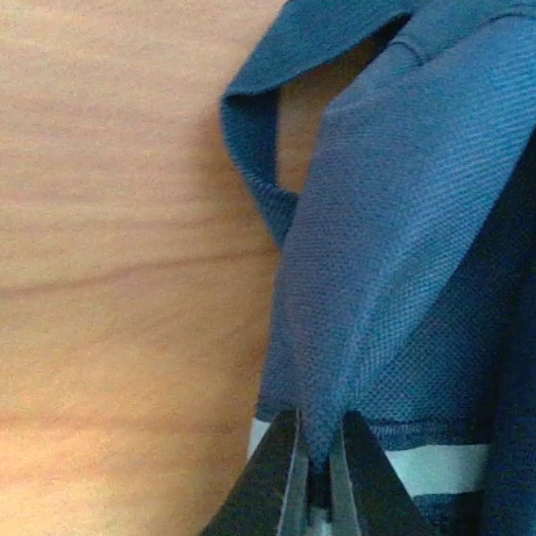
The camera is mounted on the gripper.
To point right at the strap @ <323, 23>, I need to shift 0.1 cm to the right and 6.7 cm up.
